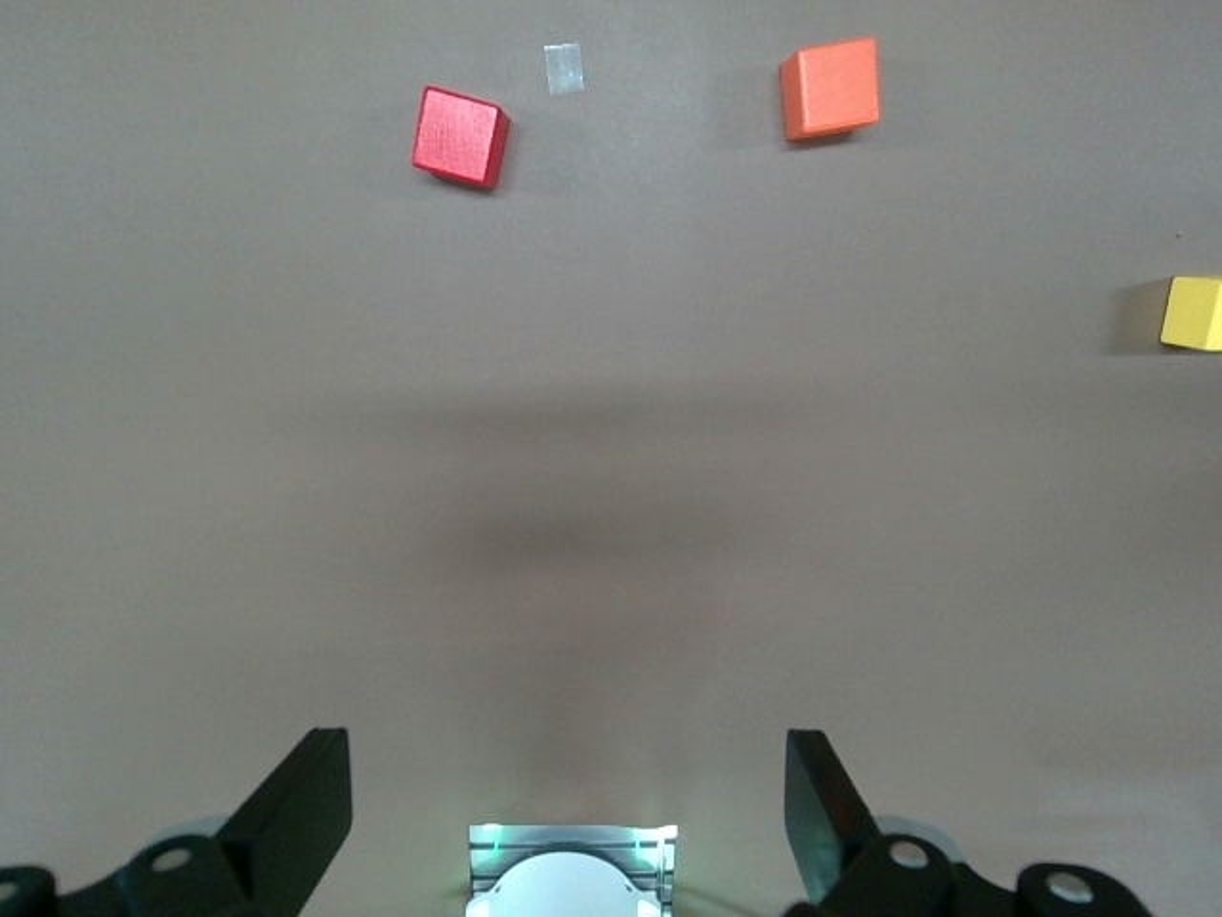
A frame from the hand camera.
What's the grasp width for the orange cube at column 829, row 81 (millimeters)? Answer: The orange cube at column 829, row 81: about 58 mm.
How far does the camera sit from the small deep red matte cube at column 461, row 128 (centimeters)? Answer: Depth: 47.0 cm.
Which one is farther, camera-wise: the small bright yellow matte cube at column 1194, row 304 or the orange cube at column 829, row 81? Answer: Looks like the small bright yellow matte cube.
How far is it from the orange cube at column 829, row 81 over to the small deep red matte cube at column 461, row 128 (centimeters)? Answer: ~23.6 cm
